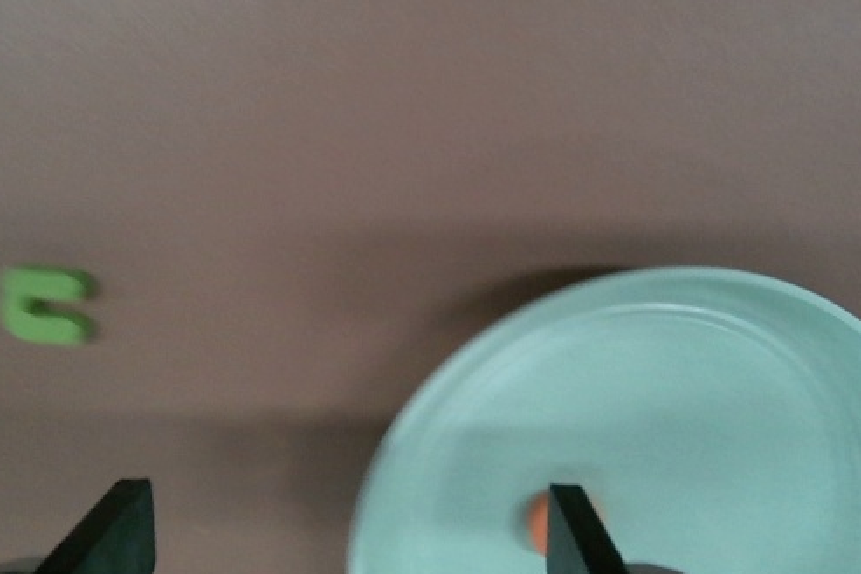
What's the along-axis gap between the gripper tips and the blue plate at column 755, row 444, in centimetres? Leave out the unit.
6.8
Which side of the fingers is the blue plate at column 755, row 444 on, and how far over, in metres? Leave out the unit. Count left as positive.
-0.135
